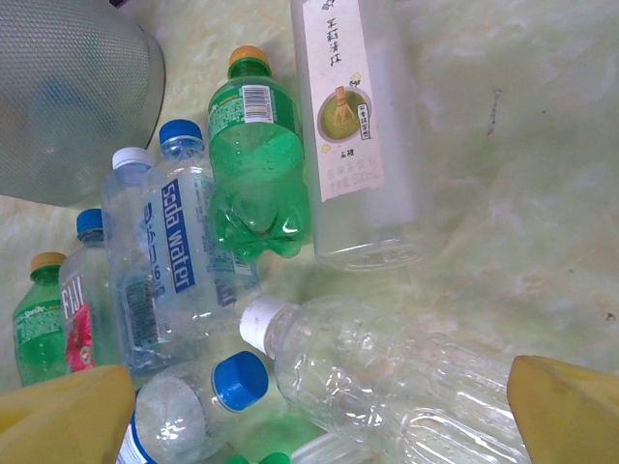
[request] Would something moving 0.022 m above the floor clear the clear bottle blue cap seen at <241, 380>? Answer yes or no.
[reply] no
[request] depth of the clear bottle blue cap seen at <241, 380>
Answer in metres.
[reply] 0.210 m
